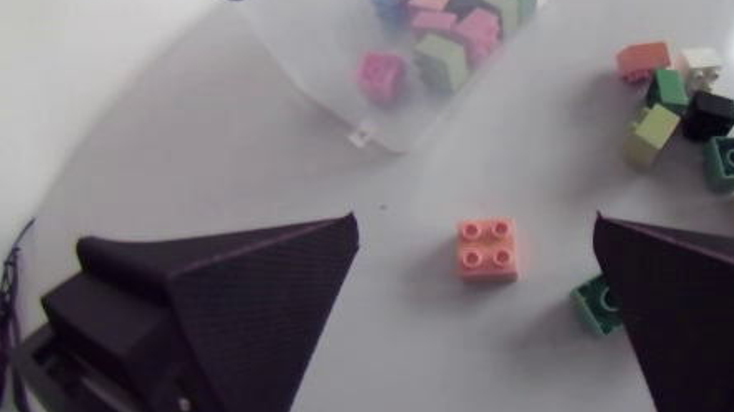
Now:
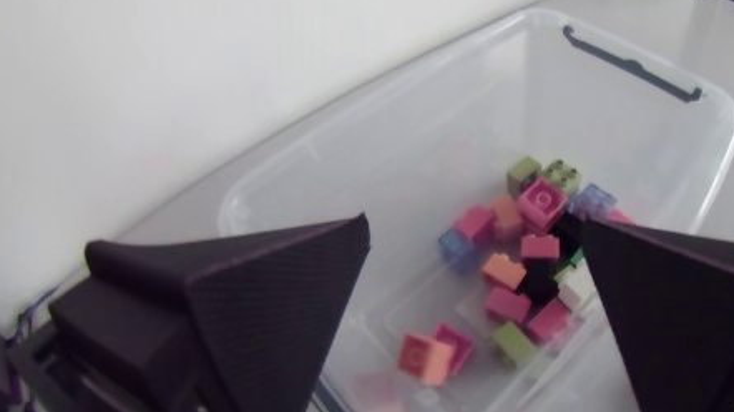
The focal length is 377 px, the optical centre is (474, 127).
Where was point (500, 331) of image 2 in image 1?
[426, 39]
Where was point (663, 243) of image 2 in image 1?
on the gripper
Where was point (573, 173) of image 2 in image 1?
out of view
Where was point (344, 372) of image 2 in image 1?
[283, 137]
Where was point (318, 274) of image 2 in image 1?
on the gripper
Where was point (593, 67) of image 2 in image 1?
out of view
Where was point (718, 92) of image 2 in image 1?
out of view
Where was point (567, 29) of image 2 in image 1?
out of view
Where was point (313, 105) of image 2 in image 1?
out of view
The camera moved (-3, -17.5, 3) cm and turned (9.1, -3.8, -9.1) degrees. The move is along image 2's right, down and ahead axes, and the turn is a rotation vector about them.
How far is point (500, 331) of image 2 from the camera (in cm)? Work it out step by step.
Same point in image 1: (426, 39)
Lens distortion: too large to triangulate
Estimated depth ~ 25.0 cm
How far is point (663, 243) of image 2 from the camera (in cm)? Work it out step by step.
Same point in image 1: it moves with the camera, so can't triangulate
Estimated depth ~ 6.5 cm
